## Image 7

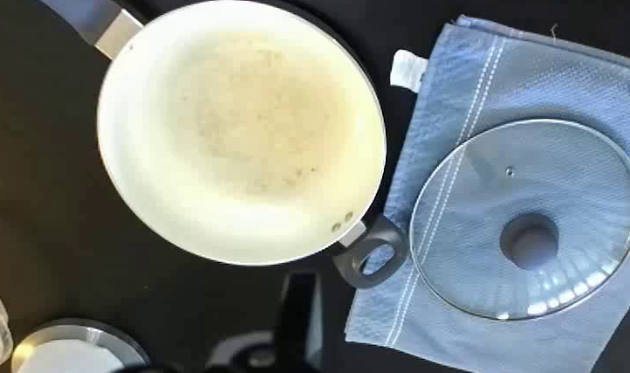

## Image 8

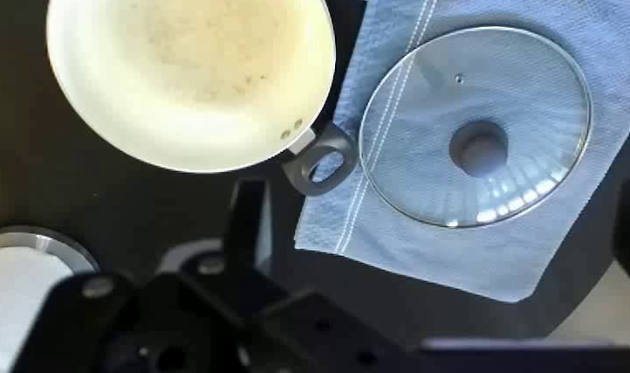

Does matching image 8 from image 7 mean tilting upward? no
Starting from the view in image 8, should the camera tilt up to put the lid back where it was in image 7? yes
